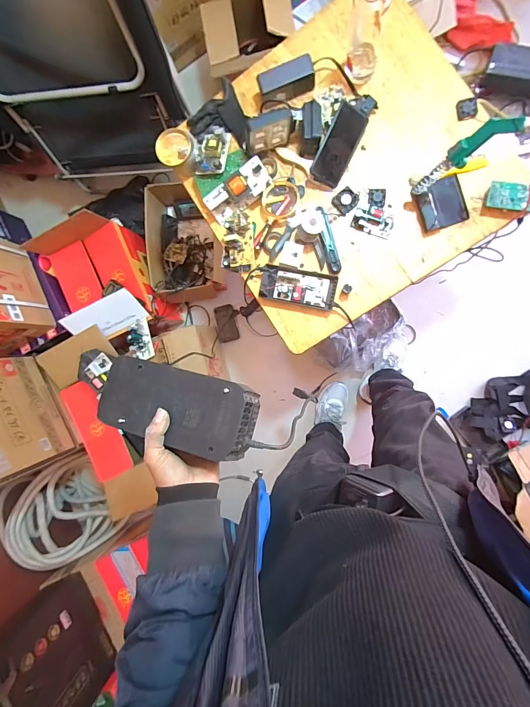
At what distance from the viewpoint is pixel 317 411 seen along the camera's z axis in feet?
4.377

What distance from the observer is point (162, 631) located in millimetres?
341

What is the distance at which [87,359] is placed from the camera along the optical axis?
3.672 feet

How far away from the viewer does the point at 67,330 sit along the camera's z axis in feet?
3.801

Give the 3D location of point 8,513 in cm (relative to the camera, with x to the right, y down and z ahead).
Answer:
(-95.9, 59.8, 126.4)

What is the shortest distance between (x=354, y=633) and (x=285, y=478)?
1.412 ft

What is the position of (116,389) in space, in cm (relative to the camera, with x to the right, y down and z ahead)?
(-21.0, 5.1, 47.8)

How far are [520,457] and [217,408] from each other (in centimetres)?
113.8

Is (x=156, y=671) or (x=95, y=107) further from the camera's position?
(x=95, y=107)

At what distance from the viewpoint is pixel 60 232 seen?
1.194 meters

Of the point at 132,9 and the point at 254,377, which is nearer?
the point at 132,9

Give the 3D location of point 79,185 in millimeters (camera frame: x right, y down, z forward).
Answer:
(-740, -670, 1352)

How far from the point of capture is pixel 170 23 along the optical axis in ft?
3.984

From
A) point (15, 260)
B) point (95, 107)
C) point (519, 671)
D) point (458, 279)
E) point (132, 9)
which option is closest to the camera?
point (519, 671)

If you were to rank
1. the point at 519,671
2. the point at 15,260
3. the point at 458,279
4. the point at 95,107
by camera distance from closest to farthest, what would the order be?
the point at 519,671
the point at 95,107
the point at 15,260
the point at 458,279

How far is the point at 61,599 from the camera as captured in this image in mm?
1132

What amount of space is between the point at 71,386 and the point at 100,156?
0.817 m

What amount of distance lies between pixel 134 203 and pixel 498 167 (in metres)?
1.304

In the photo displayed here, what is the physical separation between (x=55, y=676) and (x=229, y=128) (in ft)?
5.311

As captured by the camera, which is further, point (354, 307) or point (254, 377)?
point (254, 377)

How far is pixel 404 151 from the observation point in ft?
2.579

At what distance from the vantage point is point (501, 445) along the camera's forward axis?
4.029 ft

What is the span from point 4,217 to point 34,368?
2.402 ft
